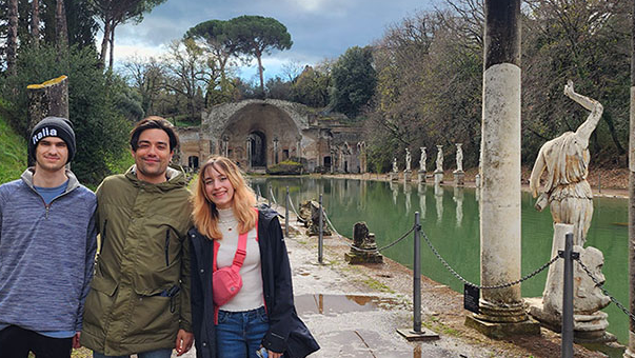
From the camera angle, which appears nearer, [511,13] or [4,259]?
[4,259]

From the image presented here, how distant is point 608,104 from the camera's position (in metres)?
26.0

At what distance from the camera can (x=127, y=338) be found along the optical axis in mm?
2249

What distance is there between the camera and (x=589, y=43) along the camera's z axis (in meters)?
25.5

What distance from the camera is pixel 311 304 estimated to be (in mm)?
6173

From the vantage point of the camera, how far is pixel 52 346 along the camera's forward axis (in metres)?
2.25

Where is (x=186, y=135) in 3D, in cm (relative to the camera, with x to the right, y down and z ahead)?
(-1112, -371, 4676)

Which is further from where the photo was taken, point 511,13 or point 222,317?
point 511,13

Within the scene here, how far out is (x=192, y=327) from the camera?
237cm

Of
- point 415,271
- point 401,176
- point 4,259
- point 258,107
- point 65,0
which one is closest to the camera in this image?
point 4,259

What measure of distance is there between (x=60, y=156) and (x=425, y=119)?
1225 inches

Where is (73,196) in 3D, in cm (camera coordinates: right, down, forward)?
(-105, 8, 236)

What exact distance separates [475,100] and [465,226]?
18254 mm

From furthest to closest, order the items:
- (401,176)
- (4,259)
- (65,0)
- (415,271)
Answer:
(401,176) > (65,0) > (415,271) > (4,259)

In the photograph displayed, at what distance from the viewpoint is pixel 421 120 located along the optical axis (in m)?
33.5

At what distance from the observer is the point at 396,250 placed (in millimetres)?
10865

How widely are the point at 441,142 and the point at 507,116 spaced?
28919 mm

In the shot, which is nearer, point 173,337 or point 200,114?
point 173,337

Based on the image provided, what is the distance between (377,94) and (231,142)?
1410 cm

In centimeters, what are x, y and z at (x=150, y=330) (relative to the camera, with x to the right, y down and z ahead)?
(-70, 63, 229)

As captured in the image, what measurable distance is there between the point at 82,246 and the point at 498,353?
349 centimetres

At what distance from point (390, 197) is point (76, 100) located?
40.8ft

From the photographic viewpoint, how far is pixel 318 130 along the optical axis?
158ft
